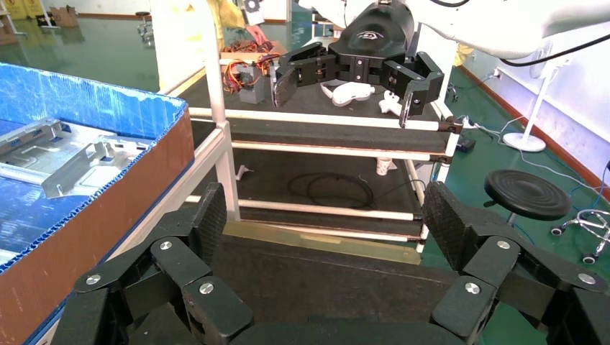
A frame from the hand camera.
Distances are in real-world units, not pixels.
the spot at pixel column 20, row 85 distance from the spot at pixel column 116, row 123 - 0.139 metres
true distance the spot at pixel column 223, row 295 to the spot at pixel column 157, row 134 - 0.428 metres
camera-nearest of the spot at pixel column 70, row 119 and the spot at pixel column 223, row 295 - the spot at pixel column 223, row 295
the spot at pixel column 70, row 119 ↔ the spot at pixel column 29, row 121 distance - 0.068 metres
